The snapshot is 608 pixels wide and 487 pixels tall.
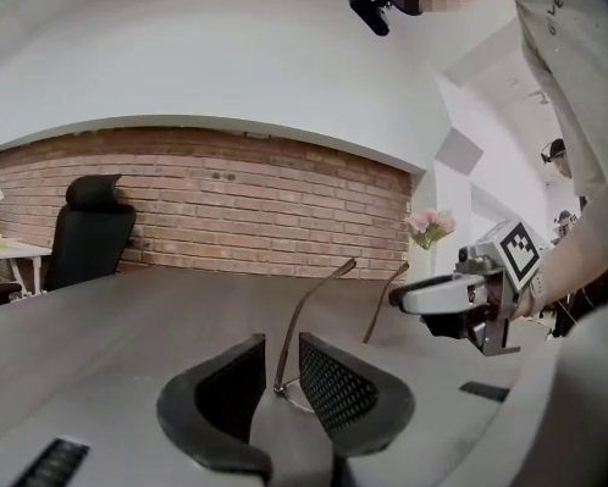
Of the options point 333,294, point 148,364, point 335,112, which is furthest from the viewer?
point 335,112

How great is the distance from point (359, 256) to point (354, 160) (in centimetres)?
55.0

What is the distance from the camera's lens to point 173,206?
0.724 meters

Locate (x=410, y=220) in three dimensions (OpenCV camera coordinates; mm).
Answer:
(336, -71, 541)

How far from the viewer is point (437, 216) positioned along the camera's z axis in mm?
483

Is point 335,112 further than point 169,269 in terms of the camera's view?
Yes

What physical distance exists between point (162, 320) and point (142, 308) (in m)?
0.078

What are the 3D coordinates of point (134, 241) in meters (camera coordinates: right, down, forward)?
(-0.797, -0.008, 0.666)

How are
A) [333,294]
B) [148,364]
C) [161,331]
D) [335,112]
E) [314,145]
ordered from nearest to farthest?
[148,364], [161,331], [333,294], [335,112], [314,145]

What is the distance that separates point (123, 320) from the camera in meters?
0.221

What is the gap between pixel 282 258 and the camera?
0.877 meters

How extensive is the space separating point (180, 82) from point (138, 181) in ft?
1.741

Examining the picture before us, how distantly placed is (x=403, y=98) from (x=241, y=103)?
3.419ft

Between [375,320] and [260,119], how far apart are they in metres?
0.865

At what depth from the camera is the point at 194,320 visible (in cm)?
29.6

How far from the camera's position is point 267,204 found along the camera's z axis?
856mm

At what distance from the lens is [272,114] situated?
0.719 metres

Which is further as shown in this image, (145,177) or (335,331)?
(145,177)

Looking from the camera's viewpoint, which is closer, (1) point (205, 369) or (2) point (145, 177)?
(1) point (205, 369)

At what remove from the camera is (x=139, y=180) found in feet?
2.187

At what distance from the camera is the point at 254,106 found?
2.278 feet

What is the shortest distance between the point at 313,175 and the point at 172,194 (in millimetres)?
706

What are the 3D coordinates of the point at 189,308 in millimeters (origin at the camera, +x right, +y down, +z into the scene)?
(-245, 144, 343)
